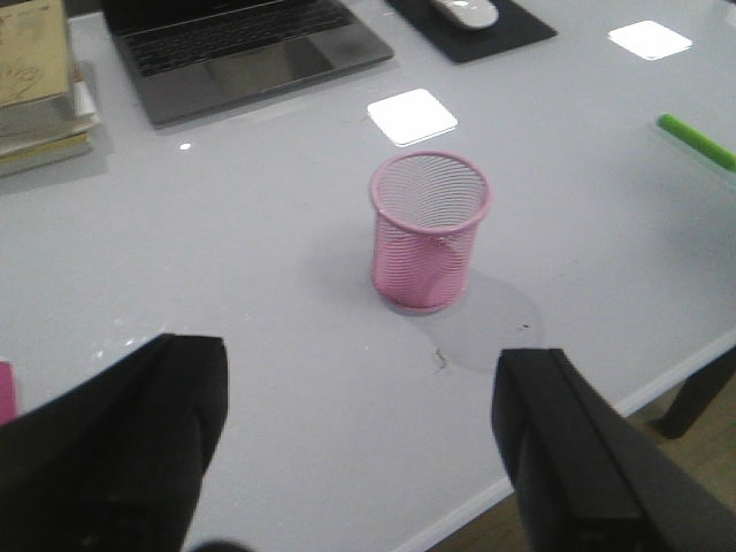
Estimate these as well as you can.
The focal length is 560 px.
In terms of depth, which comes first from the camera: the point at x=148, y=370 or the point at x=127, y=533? point at x=127, y=533
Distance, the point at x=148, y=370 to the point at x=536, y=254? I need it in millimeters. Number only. 444
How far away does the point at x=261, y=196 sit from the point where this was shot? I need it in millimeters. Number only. 547
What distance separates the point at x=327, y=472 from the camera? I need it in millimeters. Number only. 375
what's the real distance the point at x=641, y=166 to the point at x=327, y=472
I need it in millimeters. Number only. 437
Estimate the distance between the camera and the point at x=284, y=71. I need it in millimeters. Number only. 675
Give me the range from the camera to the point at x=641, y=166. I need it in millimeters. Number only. 582
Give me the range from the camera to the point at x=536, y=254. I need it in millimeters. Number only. 500
